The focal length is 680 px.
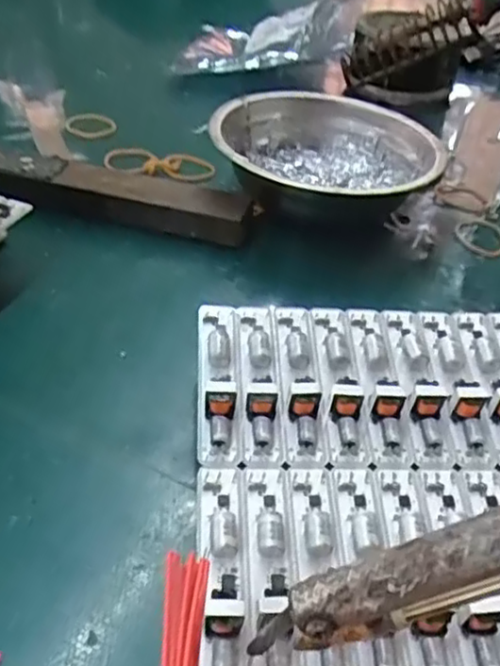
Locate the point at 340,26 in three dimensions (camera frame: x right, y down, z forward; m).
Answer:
(0.076, -0.259, 0.592)

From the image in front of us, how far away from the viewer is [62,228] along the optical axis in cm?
36.4

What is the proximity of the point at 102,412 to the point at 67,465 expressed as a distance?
2.8 cm

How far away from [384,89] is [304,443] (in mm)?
389

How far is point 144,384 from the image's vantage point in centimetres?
27.6

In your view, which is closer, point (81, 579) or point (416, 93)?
point (81, 579)

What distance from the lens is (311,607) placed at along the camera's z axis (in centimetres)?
15.5

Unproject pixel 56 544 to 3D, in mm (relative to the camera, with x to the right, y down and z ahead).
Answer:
(-62, 68, 215)

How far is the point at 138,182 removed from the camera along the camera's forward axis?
0.372 meters

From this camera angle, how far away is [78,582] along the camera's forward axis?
206 mm

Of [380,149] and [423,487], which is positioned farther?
[380,149]

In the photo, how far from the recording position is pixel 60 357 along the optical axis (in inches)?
11.17

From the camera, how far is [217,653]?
0.602 ft

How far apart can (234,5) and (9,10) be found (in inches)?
14.02

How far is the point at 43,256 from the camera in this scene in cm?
34.1

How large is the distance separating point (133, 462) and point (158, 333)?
0.247 feet

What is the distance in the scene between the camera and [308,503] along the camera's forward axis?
0.222m

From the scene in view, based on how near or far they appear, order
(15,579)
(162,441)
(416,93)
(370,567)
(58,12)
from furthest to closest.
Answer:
(58,12) → (416,93) → (162,441) → (15,579) → (370,567)

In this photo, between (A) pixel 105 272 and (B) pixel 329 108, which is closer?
(A) pixel 105 272

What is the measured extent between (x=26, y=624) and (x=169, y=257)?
19.9cm

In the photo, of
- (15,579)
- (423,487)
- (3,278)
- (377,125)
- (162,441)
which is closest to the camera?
(15,579)

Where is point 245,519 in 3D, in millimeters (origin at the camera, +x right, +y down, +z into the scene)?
(-1, 60, 218)
